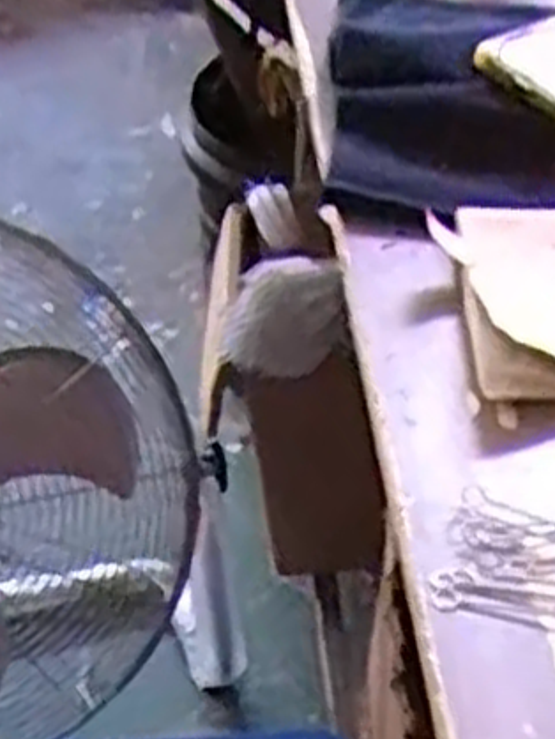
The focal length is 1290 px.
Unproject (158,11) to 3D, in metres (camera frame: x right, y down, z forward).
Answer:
(-0.164, -0.478, 1.827)

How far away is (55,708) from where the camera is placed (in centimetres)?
109.2

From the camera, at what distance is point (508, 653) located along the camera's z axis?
499 millimetres

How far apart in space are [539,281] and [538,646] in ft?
0.681

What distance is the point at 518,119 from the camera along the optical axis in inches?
28.07

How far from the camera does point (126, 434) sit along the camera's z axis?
1.037 metres

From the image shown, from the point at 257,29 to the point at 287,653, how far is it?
593 mm

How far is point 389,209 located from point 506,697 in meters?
0.301

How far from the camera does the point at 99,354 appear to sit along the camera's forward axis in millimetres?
1066

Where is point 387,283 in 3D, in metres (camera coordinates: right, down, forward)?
(0.054, -0.041, 0.656)

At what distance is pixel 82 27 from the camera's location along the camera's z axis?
1794mm

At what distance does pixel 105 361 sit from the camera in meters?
1.051

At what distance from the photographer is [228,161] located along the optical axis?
1.221 meters

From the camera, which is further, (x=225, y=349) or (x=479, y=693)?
(x=225, y=349)

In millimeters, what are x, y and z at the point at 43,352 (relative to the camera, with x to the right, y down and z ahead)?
(-185, -13, 1019)

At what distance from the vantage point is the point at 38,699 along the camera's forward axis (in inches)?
42.28

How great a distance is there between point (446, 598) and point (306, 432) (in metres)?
0.684

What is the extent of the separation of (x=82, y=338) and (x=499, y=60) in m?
0.469

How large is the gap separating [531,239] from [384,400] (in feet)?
0.409
